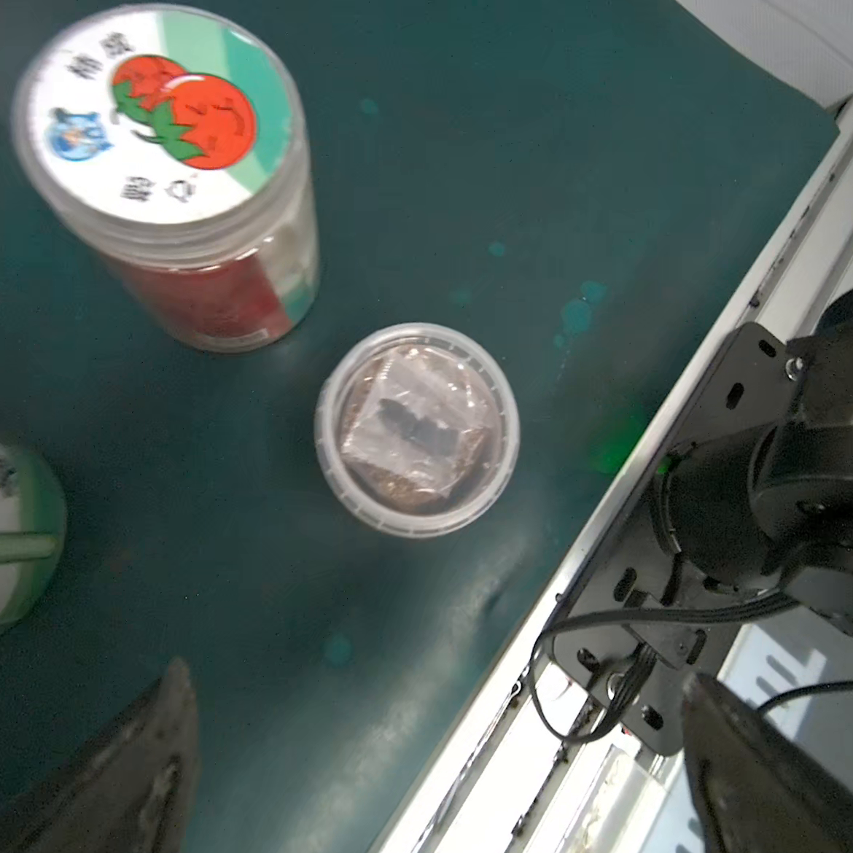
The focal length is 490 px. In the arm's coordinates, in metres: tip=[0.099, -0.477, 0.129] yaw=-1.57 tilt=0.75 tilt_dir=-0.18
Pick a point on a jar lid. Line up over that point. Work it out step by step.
Jar lid: pixel (159, 114)
Going straight down, the gripper lands at: (395, 627)
Offset right in the picture ≈ -0.082 m
Offset up in the picture ≈ 0.150 m
Picture right, in the arm's axes = (cos(yaw), sin(yaw)) = (cos(-1.57), sin(-1.57)) = (0.001, -1.000)
Picture up, in the arm's axes = (-sin(yaw), cos(yaw)) = (1.000, 0.001)
Move = offset right · picture right + offset up · picture up = -0.082 · (0.001, -1.000) + 0.150 · (1.000, 0.001) = (0.150, 0.082) m
Target = tip + move = (0.099, -0.477) + (0.150, 0.082) = (0.249, -0.395) m
Distance to move = √(0.150² + 0.082²) = 0.171 m
Lined up to begin with (within 0.02 m)? 0.171 ≥ 0.02, so no
